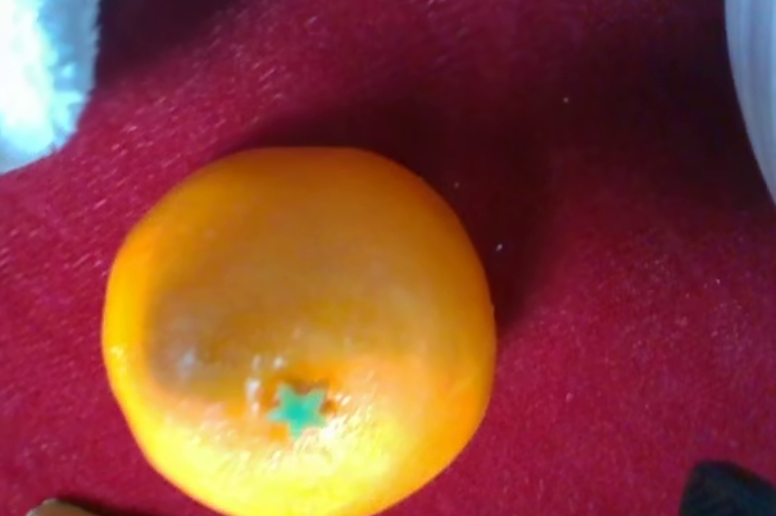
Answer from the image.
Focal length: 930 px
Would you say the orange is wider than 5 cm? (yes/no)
Yes
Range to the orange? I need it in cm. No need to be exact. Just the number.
16
